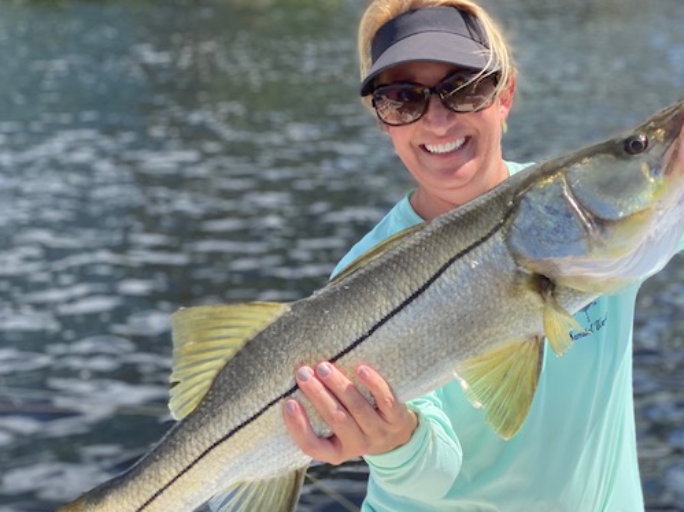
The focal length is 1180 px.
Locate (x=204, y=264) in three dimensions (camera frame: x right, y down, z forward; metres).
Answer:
(-1.68, 0.11, 14.58)

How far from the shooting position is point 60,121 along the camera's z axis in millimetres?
25695

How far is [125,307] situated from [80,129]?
12.6 meters

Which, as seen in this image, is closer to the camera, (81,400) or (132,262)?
(81,400)

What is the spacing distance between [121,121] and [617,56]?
1468 cm

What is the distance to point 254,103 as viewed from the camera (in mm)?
27951

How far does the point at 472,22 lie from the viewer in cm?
335

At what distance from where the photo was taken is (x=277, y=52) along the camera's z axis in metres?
37.2

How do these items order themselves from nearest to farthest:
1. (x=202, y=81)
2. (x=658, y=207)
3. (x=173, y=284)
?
(x=658, y=207)
(x=173, y=284)
(x=202, y=81)

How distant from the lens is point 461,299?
288 cm

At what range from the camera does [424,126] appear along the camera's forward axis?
10.7ft

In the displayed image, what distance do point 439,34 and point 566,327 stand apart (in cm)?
93

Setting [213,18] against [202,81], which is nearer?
[202,81]

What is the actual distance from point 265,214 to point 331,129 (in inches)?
283

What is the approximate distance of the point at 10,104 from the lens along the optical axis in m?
27.9

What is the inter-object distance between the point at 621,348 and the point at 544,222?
20.3 inches

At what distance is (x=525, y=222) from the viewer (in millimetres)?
2887

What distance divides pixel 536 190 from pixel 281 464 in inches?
37.7

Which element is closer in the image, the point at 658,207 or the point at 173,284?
the point at 658,207

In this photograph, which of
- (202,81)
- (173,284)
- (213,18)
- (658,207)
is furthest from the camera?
(213,18)

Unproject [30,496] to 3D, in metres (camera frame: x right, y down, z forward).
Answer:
(-2.28, 1.76, 8.69)

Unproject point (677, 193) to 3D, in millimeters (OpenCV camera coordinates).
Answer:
(818, -152, 2874)

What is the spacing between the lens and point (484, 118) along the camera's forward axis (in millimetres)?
3314
